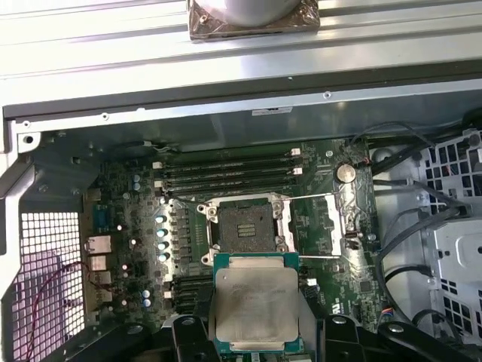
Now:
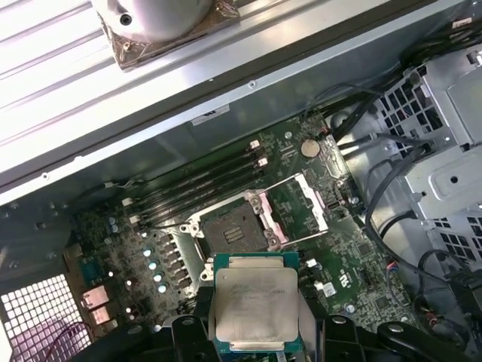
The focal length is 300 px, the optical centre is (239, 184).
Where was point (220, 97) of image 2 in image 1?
[291, 97]
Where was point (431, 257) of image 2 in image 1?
[427, 316]
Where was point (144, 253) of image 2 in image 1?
[156, 219]
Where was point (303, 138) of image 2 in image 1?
[343, 161]
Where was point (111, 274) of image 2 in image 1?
[119, 227]
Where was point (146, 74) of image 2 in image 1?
[212, 51]
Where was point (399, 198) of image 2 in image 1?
[415, 250]
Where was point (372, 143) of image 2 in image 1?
[406, 188]
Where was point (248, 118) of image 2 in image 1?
[301, 125]
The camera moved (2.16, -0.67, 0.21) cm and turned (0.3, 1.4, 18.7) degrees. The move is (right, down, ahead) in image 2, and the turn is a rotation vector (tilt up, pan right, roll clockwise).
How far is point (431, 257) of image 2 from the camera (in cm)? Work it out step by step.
Match in image 1: (427, 316)
Lens distortion: small
With the camera's turn undone = (427, 316) rotated by (-0.3, -1.4, -18.7) degrees = (449, 251)
Parallax in x = 449 − 431 = 18 px
Pixels from centre = 449 − 239 = 210 px
Depth = (focal length × move right − pixels from centre × move ahead) / parallax = (300 × 2.16 − 210 × 0.21) / 18 = (648 − 44.1) / 18 = 603.9 / 18 = 33.5 cm
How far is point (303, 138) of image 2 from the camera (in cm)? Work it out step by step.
Match in image 1: (343, 161)
Lens distortion: small
With the camera's turn undone = (343, 161) rotated by (-0.3, -1.4, -18.7) degrees = (322, 132)
Parallax in x = 322 − 303 = 19 px
Pixels from centre = 322 − 239 = 83 px
Depth = (focal length × move right − pixels from centre × move ahead) / parallax = (300 × 2.16 − 83 × 0.21) / 19 = (648 − 17.43) / 19 = 630.57 / 19 = 33.2 cm
